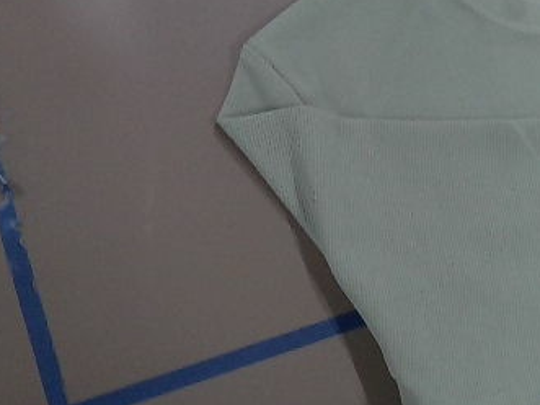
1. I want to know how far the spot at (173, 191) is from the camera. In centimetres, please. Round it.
42
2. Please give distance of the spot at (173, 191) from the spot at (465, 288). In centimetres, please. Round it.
17
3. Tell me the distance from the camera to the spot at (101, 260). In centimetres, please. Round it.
40
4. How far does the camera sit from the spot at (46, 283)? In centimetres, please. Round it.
40
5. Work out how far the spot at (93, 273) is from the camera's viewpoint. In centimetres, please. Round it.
40
